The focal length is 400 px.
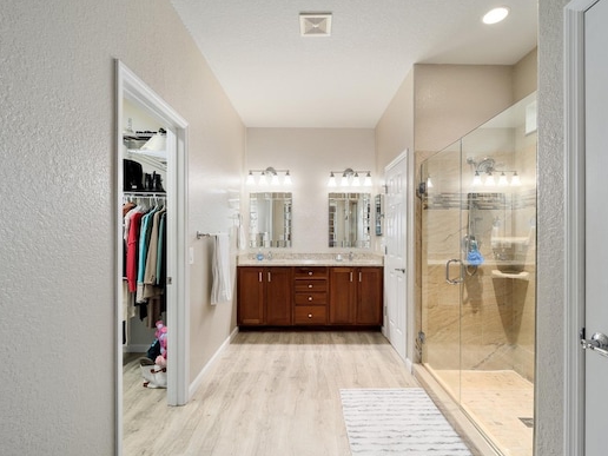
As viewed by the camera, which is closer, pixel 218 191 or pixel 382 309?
pixel 218 191

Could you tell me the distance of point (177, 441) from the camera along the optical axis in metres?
2.26

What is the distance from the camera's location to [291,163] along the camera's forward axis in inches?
212

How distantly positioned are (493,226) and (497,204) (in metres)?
0.17

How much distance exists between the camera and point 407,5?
2511mm

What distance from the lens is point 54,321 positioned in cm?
134

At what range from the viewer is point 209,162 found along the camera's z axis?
3416mm

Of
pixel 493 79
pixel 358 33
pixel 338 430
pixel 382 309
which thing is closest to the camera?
pixel 338 430

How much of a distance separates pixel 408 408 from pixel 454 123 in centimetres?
236

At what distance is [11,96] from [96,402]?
1.16 metres

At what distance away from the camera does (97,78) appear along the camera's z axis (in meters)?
1.63

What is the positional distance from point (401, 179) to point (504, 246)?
1.26 metres

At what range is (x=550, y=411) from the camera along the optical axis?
57.2 inches

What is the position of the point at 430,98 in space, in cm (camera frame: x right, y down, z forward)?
(109, -111, 341)

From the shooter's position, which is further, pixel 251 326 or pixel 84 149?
pixel 251 326

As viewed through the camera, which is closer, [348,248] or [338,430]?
[338,430]

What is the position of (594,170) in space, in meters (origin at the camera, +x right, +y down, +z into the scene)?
(0.93, -0.18, 1.25)

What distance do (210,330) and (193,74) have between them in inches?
82.6

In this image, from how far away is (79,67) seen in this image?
1.50 metres

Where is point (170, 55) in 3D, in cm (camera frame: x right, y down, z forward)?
(-82, -105, 248)

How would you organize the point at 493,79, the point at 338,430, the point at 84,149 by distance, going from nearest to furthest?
the point at 84,149 → the point at 338,430 → the point at 493,79

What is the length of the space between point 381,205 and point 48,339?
3924mm

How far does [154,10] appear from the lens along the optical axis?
2.23 metres
